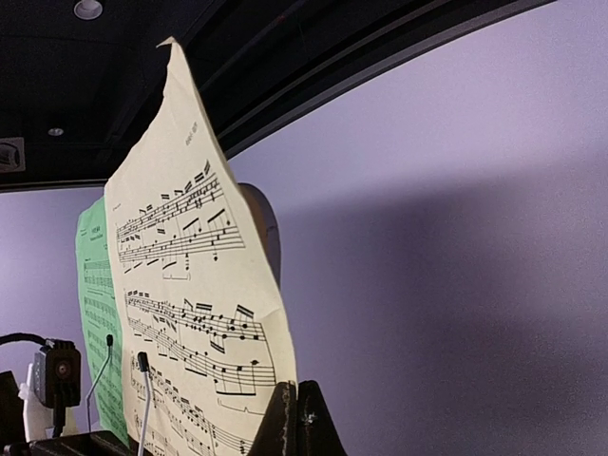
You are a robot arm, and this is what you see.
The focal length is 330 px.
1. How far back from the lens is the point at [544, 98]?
~329 mm
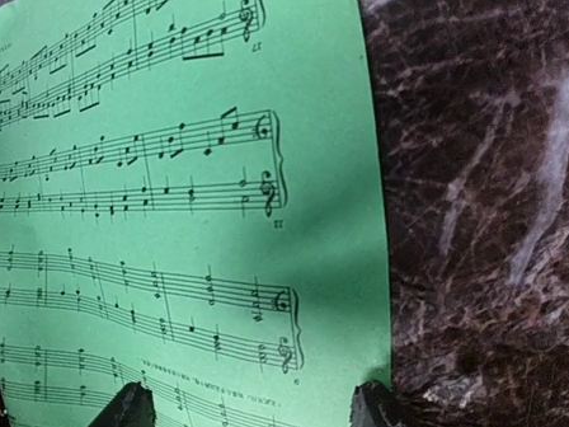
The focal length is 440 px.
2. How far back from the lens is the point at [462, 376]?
~86 mm
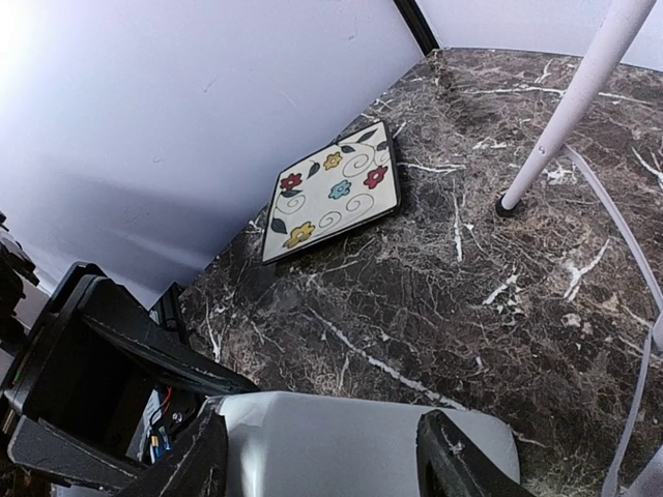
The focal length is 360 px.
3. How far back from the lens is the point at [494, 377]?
~227 mm
